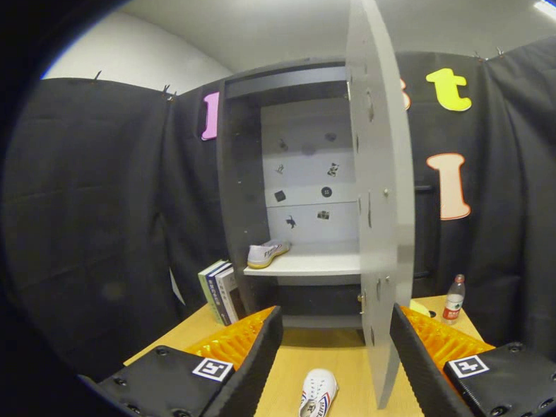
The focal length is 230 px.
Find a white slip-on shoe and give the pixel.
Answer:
(316, 397)

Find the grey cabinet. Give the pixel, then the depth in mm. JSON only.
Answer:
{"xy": [234, 189], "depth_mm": 629}

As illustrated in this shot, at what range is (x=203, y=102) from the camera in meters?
1.028

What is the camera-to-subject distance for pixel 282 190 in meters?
0.858

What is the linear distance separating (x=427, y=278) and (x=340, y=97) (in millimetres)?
902

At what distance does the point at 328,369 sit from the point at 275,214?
63.7 centimetres

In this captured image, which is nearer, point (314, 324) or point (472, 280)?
point (314, 324)

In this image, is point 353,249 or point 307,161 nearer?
point 353,249

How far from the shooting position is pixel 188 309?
45.68 inches

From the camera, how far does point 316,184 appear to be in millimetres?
821

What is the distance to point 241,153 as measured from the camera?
2.224 feet

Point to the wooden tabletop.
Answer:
[369,408]

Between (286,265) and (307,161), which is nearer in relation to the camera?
(286,265)

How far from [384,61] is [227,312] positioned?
2.907 ft

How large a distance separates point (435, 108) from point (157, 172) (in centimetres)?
134.7

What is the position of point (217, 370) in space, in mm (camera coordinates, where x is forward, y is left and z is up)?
(70, 31, -73)

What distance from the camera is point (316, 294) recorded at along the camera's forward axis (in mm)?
752

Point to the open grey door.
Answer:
(379, 189)

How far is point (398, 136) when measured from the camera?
0.431 ft

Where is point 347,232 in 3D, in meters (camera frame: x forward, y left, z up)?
(0.812, -0.250, -0.099)

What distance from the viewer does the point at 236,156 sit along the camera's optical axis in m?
0.640
